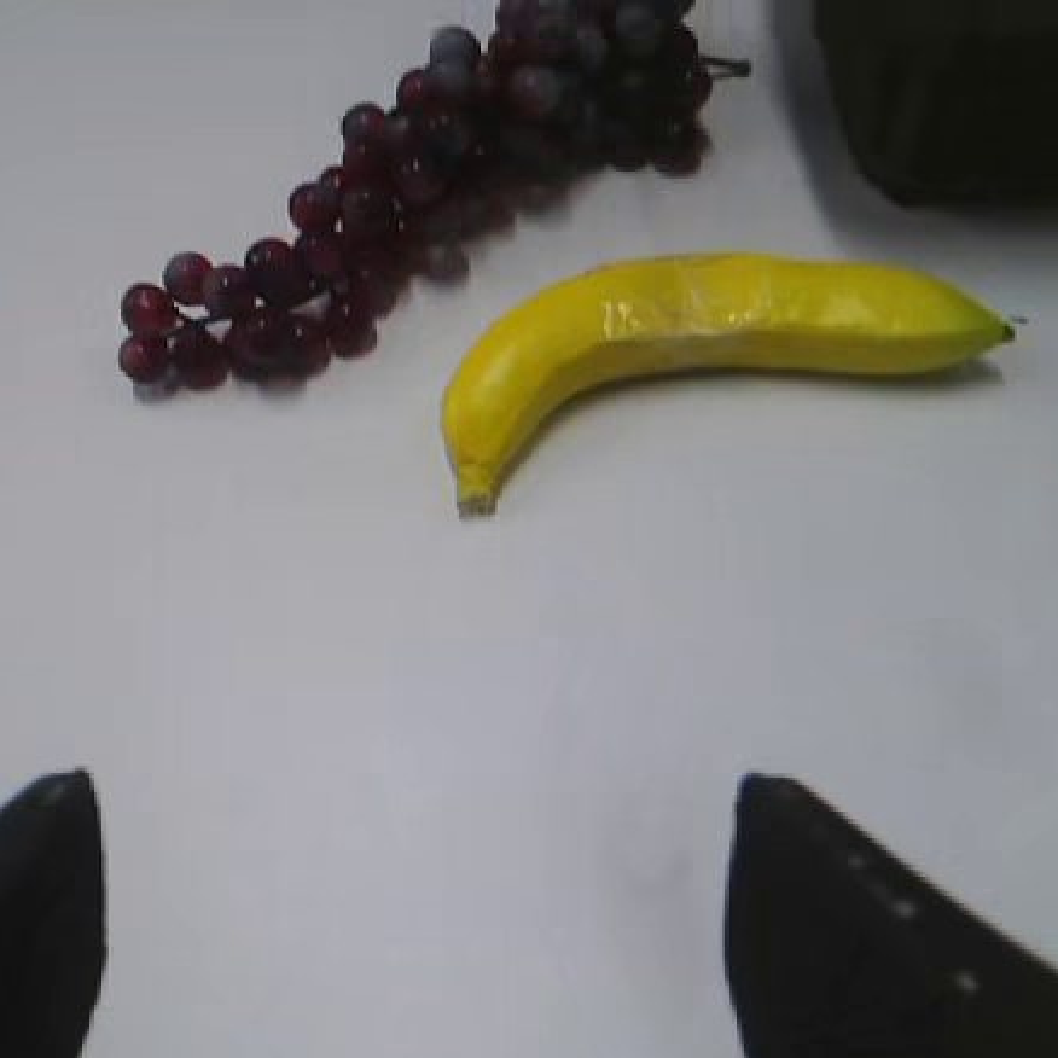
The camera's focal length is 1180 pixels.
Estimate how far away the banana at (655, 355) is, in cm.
36.3
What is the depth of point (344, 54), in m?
0.494
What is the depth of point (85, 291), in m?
0.439
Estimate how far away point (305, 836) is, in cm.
32.4
